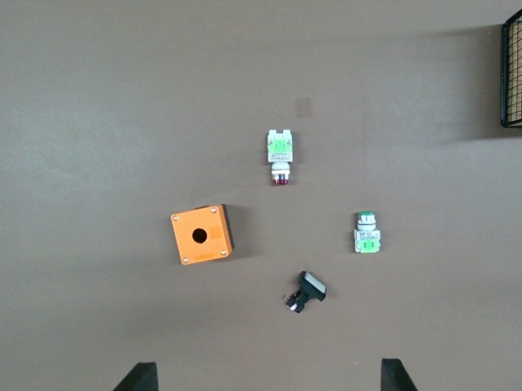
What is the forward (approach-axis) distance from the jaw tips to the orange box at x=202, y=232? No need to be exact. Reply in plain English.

About 0.40 metres.

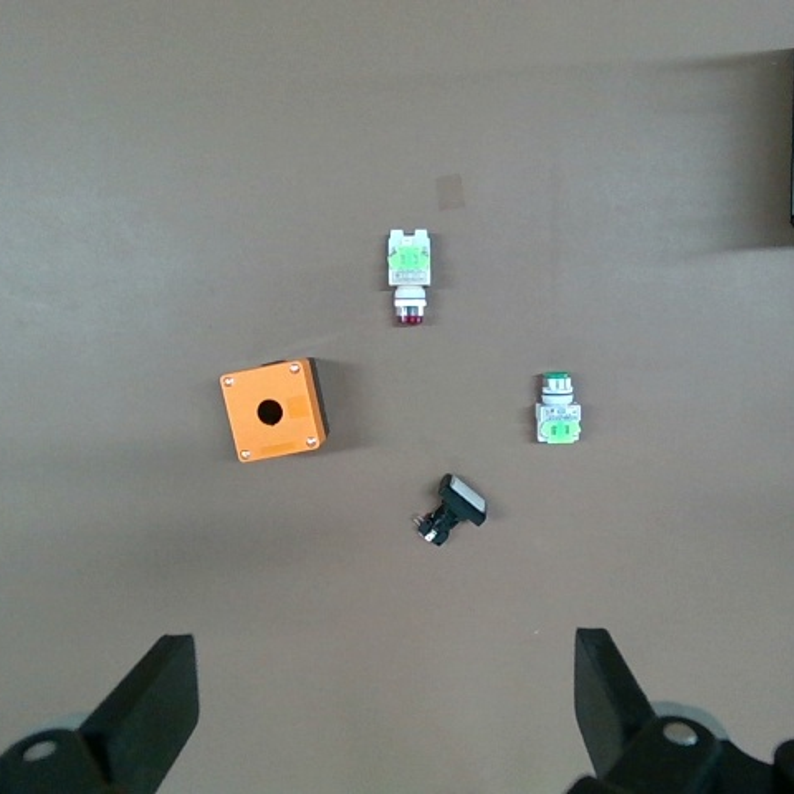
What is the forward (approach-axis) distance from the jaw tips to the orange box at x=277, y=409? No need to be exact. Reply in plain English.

About 0.39 metres.

